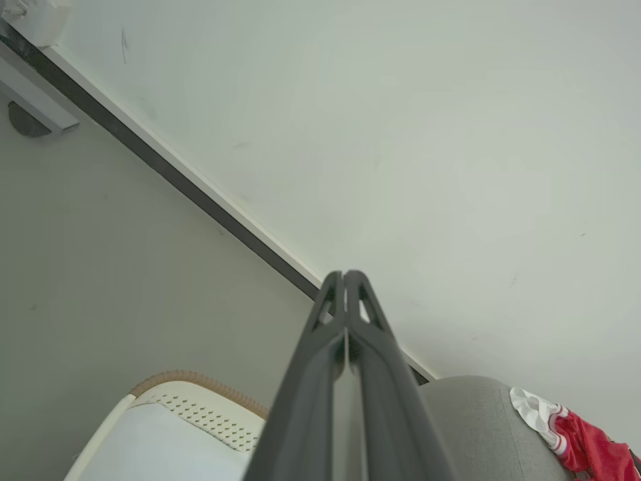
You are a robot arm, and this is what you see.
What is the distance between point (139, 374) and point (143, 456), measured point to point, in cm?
13.4 cm
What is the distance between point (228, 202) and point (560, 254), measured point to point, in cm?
74.2 cm
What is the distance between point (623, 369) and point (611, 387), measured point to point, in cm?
8.9 cm
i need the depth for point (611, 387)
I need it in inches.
33.8 in
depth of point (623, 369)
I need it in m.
0.813 m
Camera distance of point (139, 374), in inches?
19.3 in
